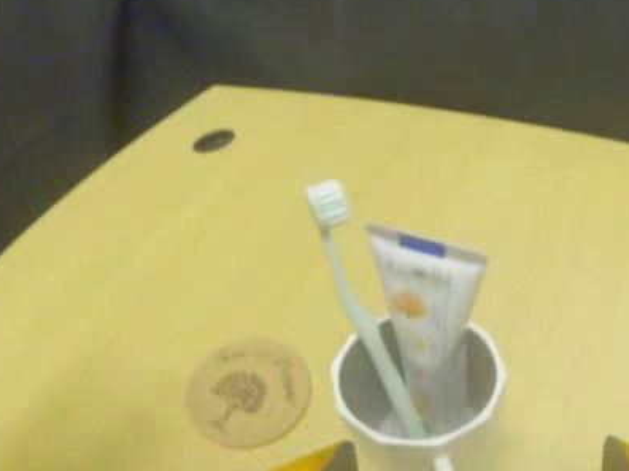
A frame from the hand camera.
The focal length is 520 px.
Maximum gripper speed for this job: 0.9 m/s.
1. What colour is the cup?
The cup is white.
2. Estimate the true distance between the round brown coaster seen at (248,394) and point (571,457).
Around 206 millimeters.
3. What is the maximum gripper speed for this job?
The maximum gripper speed is 0.9 m/s.
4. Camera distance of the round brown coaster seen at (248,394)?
Approximately 322 millimeters.
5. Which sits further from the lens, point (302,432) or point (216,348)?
Point (216,348).
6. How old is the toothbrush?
Can't tell from the photo.
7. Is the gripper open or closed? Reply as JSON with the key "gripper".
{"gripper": "open"}
